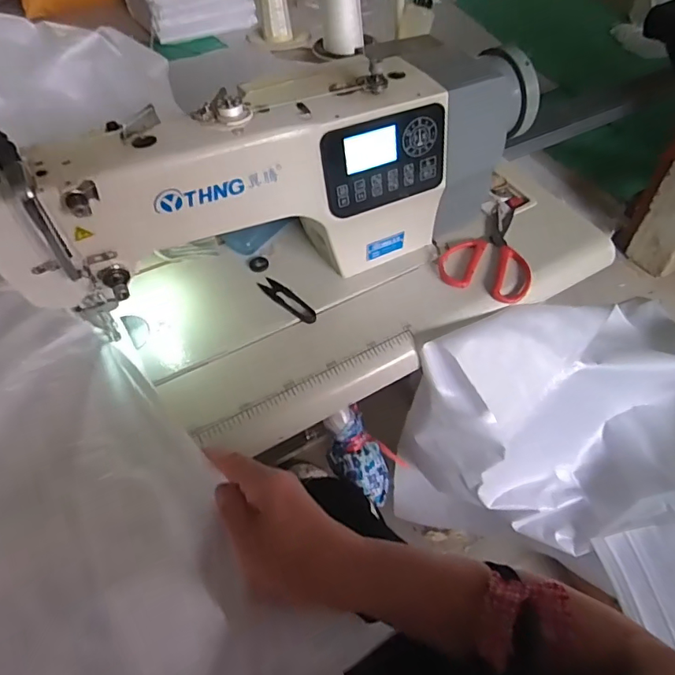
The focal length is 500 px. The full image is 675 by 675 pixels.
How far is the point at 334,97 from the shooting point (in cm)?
49.7

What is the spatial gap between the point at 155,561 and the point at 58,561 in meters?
0.088

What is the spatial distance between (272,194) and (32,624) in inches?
16.20

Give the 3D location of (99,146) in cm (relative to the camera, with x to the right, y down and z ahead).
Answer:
(-21.1, -17.2, 45.2)

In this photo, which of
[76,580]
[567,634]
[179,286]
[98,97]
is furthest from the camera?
[98,97]

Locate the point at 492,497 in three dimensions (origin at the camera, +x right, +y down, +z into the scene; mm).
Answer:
(229, 230, 734)

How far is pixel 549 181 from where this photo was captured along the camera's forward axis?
1896 mm

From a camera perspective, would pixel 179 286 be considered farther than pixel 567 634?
Yes

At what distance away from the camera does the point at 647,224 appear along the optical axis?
1.537 metres

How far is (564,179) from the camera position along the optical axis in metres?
1.891

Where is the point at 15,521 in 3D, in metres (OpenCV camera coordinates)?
(-0.266, 0.150, 0.465)

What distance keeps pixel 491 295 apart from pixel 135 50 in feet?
5.416

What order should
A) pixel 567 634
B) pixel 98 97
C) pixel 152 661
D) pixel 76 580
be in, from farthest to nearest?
pixel 98 97
pixel 76 580
pixel 152 661
pixel 567 634

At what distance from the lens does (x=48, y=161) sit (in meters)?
0.439

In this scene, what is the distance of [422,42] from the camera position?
60.4cm

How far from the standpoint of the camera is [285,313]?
62.4cm

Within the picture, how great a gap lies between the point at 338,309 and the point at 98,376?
0.268m

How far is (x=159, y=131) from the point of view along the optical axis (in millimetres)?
465

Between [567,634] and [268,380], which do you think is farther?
[268,380]

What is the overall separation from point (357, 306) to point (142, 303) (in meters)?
0.267

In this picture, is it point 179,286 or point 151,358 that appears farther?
point 179,286

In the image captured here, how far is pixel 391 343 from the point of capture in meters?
0.589

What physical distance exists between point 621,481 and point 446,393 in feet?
1.147
